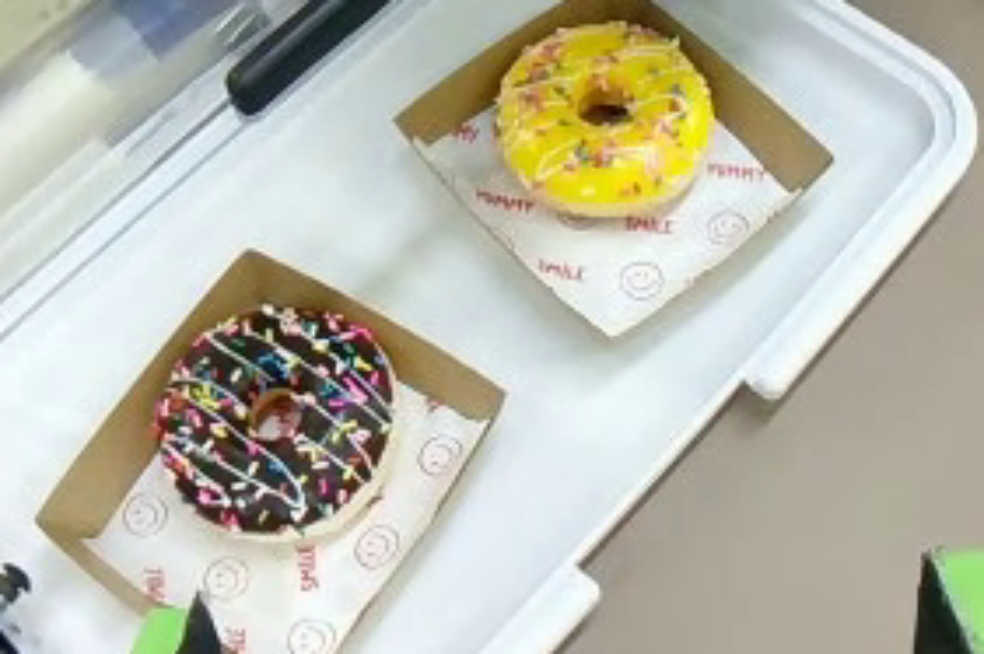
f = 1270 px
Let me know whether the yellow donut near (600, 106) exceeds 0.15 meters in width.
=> no
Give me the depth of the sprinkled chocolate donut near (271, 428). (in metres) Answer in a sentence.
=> The sprinkled chocolate donut near (271, 428) lies at roughly 0.46 meters from the camera.
